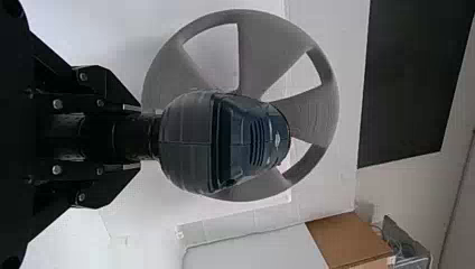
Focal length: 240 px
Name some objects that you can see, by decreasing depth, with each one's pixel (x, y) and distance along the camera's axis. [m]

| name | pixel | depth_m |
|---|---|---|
| brown cardboard box | [344, 241] | 1.228 |
| black panel | [415, 53] | 1.151 |
| gray spoked wheel | [269, 45] | 0.310 |

